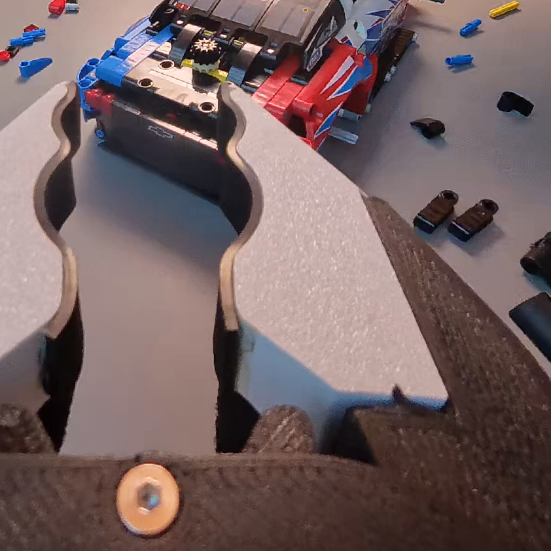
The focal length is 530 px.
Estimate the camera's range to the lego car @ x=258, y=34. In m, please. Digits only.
0.23
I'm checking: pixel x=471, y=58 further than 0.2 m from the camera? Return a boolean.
true
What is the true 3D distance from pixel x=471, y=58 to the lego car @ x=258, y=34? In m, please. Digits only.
0.15
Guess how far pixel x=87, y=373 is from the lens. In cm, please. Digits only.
20
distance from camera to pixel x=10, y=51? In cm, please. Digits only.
29
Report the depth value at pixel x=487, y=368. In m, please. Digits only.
0.08
